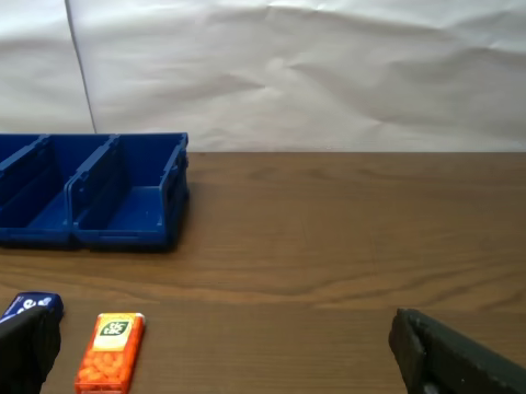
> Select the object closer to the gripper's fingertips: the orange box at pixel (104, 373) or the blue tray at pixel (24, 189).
orange box
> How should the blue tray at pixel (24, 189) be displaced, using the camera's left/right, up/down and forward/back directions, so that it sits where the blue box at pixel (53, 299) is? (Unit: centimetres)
right: 9.5; down: 9.6; back: 12.5
